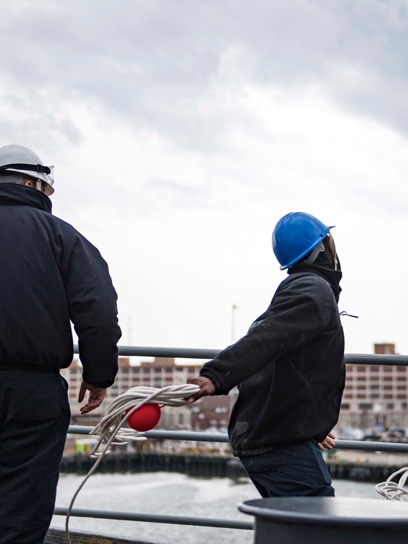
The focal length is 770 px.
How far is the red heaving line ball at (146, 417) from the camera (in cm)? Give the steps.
Opposite edges: (126, 419), (160, 419)
Physical size ≈ 9.5 cm
Apparent size = 160 - 126 = 34 px
Distance from the camera = focal length × physical size / apparent size = 770 × 9.5 / 34 = 215.1 cm
